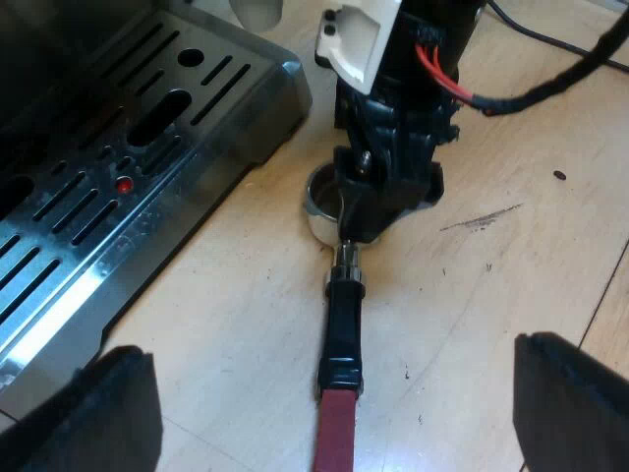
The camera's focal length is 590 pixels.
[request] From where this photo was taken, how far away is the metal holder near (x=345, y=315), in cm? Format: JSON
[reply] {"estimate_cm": 36.6}
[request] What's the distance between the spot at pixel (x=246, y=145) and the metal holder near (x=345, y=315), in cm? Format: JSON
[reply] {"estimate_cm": 14.0}
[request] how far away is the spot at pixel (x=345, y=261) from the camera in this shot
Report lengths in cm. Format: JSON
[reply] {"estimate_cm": 38.5}
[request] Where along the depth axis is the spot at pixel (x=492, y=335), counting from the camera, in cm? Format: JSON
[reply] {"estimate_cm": 38.3}
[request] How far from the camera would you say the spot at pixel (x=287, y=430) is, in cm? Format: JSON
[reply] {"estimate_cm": 35.1}
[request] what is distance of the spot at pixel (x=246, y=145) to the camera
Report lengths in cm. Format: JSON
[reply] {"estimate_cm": 41.3}
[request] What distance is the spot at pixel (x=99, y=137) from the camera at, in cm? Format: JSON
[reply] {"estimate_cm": 39.0}
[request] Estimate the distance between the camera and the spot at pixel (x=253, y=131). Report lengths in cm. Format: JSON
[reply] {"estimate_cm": 41.3}
